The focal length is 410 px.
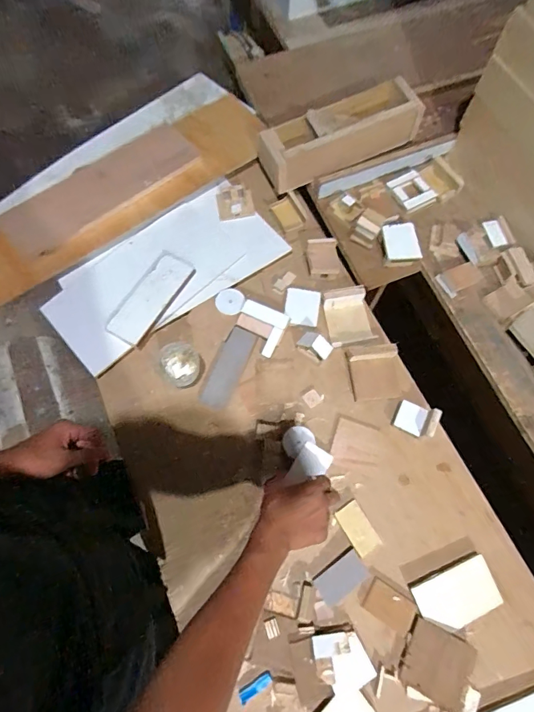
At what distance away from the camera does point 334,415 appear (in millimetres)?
718

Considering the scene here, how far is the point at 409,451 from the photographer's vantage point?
0.69 meters

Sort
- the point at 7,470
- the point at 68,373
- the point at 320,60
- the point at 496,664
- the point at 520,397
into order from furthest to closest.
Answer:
the point at 68,373, the point at 320,60, the point at 520,397, the point at 496,664, the point at 7,470

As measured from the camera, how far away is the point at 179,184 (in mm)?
876

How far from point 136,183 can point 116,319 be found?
31.5 centimetres

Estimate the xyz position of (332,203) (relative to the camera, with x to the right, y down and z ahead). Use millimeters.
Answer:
(134, -311, 830)

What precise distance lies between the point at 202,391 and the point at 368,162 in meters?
0.58

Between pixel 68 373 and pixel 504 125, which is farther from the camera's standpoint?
pixel 68 373

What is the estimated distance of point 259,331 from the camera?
2.494 feet

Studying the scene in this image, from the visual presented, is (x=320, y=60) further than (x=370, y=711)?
Yes

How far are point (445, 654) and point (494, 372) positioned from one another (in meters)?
0.45

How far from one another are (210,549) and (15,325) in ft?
4.40

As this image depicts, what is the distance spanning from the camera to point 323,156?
0.81m

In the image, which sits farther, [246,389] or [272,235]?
[272,235]

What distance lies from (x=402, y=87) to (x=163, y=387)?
750 mm

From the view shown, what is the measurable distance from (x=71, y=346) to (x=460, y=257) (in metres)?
0.76

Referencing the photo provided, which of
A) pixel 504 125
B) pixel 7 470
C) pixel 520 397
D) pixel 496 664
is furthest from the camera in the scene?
pixel 504 125

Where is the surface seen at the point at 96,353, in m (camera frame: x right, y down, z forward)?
(-0.308, -0.005, 0.738)

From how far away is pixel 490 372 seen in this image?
72.9cm

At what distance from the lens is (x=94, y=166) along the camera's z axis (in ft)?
2.73

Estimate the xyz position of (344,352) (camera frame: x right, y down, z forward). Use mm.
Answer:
(145, -7, 763)

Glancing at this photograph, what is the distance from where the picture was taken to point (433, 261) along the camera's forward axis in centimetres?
81.1

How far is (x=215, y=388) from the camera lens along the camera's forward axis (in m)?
0.74
